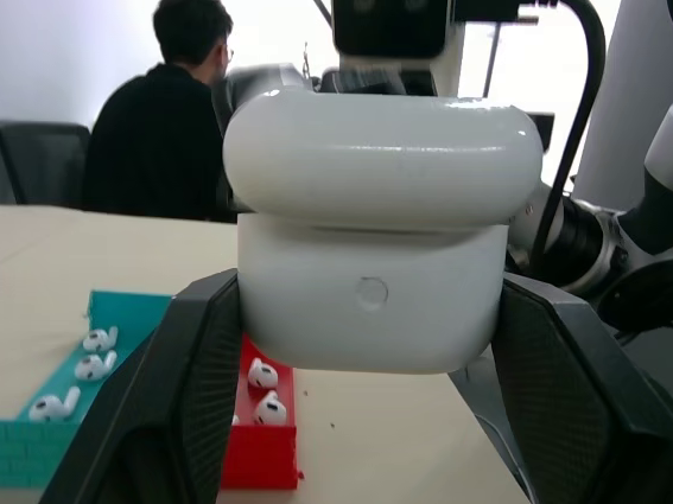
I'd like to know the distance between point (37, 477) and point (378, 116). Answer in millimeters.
approx. 214 mm

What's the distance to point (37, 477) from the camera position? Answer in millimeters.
approx. 194 mm

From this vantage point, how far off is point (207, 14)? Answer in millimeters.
approx. 944 mm

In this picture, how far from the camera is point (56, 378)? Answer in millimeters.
approx. 280 mm

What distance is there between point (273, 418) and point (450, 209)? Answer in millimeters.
approx. 185 mm

